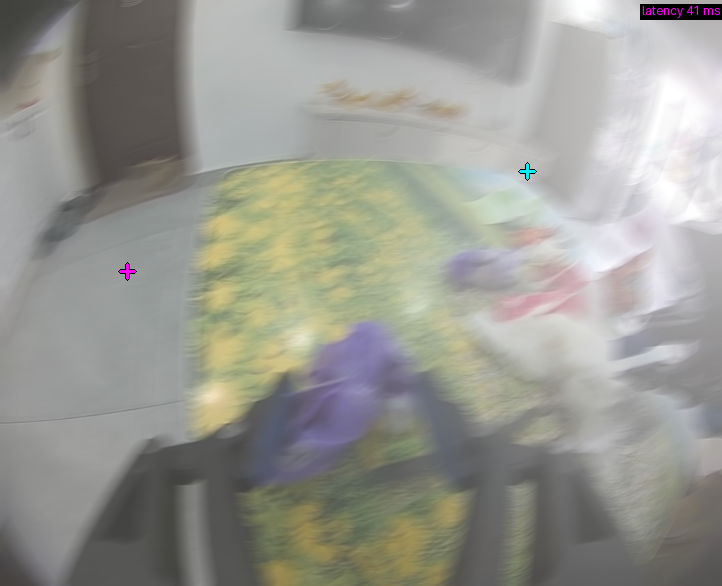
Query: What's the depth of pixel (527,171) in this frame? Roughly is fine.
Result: Roughly 1.62 meters.
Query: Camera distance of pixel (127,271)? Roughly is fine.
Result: Roughly 0.78 meters.
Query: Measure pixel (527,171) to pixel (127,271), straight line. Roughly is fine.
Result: Roughly 2.47 meters.
